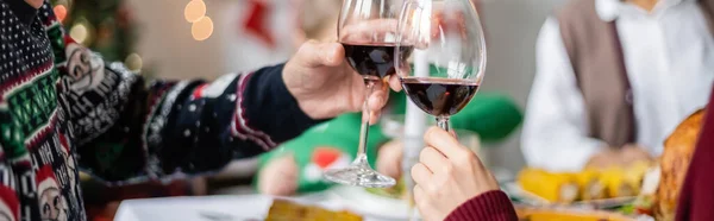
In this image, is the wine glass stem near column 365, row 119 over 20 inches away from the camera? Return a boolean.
True
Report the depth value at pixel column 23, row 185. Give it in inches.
37.5 inches.
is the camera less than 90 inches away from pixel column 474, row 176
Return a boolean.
True
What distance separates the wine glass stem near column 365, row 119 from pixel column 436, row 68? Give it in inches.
5.7 inches.
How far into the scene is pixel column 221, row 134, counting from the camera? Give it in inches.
53.2 inches.
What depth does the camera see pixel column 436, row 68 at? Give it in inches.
45.2 inches.
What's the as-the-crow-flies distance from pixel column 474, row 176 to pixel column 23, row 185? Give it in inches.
15.6 inches.
